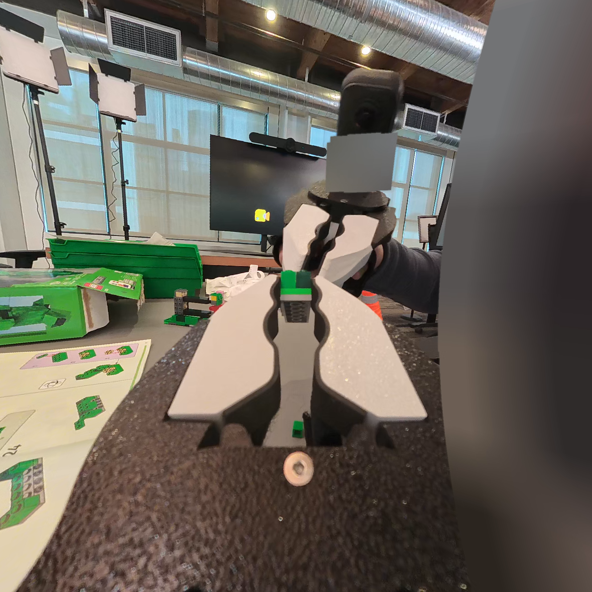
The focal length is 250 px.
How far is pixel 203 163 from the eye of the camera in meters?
3.834

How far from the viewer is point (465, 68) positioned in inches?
100.26

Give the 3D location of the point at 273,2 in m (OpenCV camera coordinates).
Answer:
(-0.184, -2.385, 2.020)

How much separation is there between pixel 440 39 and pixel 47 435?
3556 mm

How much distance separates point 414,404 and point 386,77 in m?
0.214

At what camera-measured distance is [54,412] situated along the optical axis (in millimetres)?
205

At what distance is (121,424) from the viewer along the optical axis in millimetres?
61

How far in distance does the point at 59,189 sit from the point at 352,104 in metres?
4.771

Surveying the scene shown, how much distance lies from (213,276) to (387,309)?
2538 mm

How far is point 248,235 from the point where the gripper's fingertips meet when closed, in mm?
4253

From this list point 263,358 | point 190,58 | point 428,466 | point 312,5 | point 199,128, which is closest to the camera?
point 428,466

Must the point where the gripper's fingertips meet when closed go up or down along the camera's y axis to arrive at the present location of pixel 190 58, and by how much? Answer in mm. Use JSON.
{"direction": "up", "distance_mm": 2697}

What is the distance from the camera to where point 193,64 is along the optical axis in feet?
9.374

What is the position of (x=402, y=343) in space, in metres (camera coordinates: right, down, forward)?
(0.037, 0.017, 0.086)

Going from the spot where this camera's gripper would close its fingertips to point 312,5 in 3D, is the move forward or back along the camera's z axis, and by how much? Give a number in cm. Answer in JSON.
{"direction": "forward", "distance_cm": 187.9}

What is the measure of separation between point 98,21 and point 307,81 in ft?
8.084

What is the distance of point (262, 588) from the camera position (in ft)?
0.120

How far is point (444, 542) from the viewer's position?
0.041 meters

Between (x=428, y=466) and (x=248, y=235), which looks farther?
(x=248, y=235)

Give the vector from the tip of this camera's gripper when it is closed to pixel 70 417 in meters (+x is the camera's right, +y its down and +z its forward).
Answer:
(-0.184, 0.107, 0.058)

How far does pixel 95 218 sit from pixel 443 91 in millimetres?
5310

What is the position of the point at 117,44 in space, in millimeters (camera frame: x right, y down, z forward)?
(-1823, -2578, 2543)

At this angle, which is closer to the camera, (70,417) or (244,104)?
(70,417)

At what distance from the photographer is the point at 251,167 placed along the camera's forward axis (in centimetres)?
275.0

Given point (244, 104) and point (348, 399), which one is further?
point (244, 104)

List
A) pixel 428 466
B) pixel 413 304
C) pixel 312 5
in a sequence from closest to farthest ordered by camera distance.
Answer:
pixel 428 466
pixel 413 304
pixel 312 5

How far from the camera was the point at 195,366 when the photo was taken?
2.99 inches
